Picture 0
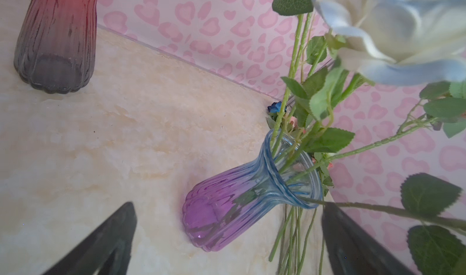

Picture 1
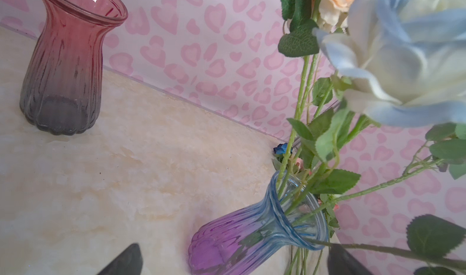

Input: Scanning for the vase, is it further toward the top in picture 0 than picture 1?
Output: yes
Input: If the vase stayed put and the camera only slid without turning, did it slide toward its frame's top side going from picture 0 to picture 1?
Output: yes
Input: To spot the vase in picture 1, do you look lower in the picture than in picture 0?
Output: yes
